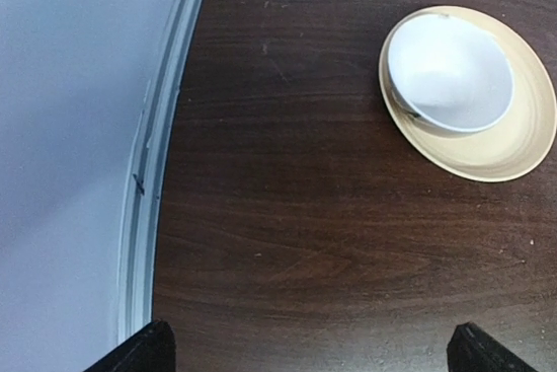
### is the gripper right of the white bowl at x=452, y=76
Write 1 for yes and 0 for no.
0

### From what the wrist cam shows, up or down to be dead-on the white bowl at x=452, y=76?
up

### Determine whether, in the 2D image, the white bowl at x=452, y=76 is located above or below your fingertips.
above

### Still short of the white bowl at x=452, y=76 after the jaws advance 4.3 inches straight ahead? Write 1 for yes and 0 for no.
1

